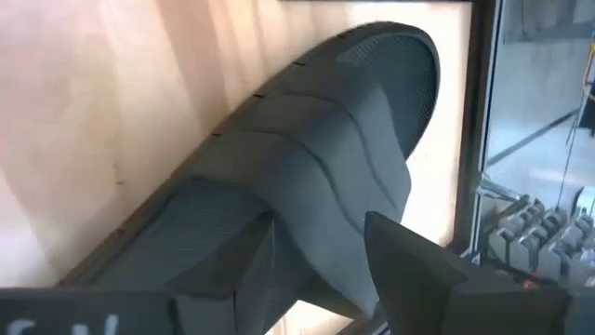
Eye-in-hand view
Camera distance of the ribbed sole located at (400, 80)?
Approximately 196 mm.
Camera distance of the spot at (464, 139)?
Approximately 318 mm.
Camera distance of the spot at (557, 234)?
Approximately 2192 mm.
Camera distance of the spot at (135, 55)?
Approximately 134 mm.
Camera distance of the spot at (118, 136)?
Approximately 138 mm.
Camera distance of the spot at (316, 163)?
Approximately 122 mm.
